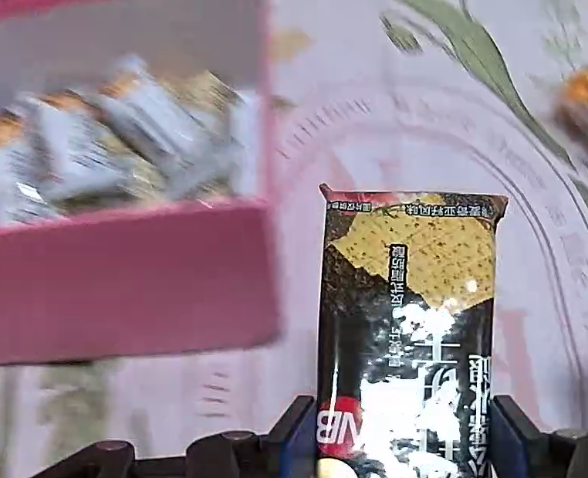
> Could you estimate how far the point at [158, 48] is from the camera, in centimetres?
Around 36.8 cm.
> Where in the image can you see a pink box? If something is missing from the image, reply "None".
[29, 292]
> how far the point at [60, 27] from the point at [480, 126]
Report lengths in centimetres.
About 29.5 cm apart.
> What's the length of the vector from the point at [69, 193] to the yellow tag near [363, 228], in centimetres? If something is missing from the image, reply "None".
None
